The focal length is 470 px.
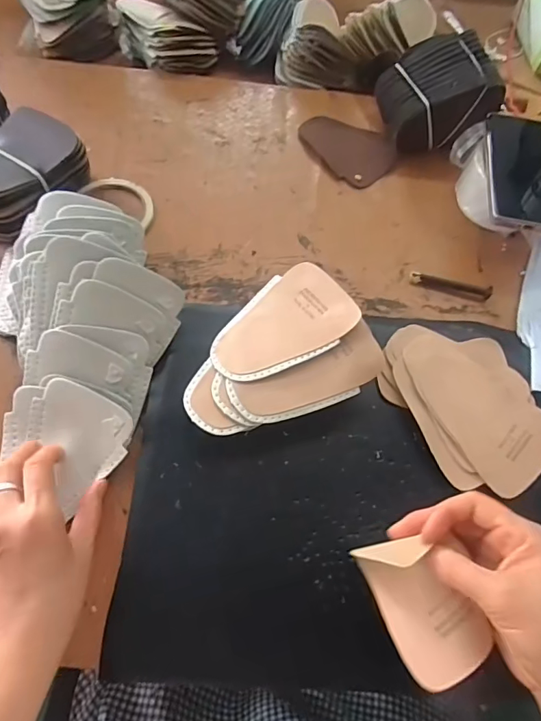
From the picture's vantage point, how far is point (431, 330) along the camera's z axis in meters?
0.450

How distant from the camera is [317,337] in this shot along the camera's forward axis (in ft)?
1.319

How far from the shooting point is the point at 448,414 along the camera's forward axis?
0.405 metres

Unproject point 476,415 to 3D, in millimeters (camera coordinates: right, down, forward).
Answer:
(177, 47, 404)

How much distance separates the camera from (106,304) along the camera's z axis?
405 mm

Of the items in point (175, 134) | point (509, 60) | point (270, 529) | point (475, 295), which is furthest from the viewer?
point (509, 60)

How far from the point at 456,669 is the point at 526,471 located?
0.171 meters

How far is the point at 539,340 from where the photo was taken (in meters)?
0.467

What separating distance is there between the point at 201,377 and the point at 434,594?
23.6 centimetres

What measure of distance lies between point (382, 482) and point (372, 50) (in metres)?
0.580

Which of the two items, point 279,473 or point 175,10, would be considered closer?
point 279,473

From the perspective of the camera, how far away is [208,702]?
0.427 meters

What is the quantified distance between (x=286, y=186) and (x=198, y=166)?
11.0 cm

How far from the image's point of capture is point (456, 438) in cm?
39.9

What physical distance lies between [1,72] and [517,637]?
31.85 inches

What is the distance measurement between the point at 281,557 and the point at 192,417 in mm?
131

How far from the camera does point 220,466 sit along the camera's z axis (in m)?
0.394

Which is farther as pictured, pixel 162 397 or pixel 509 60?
pixel 509 60

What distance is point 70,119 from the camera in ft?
1.899

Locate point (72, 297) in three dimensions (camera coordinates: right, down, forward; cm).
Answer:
(-16.7, -5.3, 39.6)

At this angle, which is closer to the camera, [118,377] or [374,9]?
[118,377]

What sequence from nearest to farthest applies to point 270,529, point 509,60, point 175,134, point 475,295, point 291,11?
point 270,529
point 475,295
point 175,134
point 291,11
point 509,60

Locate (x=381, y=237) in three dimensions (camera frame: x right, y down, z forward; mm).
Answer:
(127, -142, 539)
